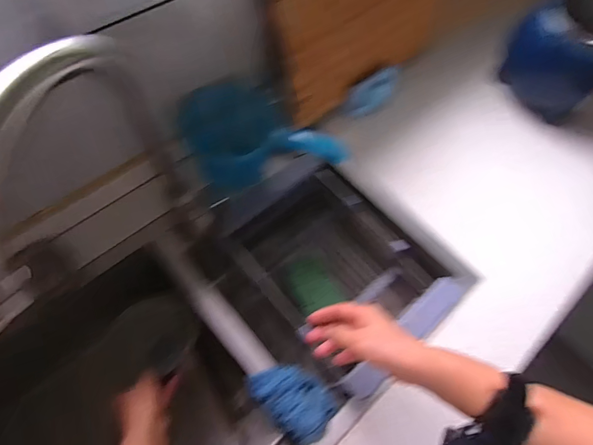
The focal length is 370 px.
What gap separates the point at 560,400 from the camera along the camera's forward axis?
31.3cm

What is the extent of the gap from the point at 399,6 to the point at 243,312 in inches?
24.83

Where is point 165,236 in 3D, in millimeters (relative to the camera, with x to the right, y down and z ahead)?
(-193, 21, 547)

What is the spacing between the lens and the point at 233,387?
660mm

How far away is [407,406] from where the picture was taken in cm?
46.9

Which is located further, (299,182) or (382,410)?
(299,182)

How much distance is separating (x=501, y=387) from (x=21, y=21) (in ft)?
2.55

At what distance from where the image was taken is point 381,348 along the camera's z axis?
38.1cm

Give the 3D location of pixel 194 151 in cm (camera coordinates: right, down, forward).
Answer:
(-16.3, -11.3, 59.0)

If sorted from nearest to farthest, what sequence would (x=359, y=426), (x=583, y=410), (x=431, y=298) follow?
(x=583, y=410) < (x=359, y=426) < (x=431, y=298)

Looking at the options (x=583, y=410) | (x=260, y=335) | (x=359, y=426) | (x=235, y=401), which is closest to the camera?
(x=583, y=410)

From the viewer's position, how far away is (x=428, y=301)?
0.58 m

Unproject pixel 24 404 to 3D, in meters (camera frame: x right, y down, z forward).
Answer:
(-0.399, 0.266, 0.543)

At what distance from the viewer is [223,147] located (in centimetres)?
60.5

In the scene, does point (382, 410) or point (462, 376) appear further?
point (382, 410)

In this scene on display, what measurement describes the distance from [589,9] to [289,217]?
25.88 inches

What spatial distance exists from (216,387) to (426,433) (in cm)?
36.1

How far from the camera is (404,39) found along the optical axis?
726 millimetres

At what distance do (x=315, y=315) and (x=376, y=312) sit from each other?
72mm

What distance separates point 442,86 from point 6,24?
29.13 inches

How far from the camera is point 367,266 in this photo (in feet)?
2.16

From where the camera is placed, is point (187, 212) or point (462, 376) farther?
point (187, 212)

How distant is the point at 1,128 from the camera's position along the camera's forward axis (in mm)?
210
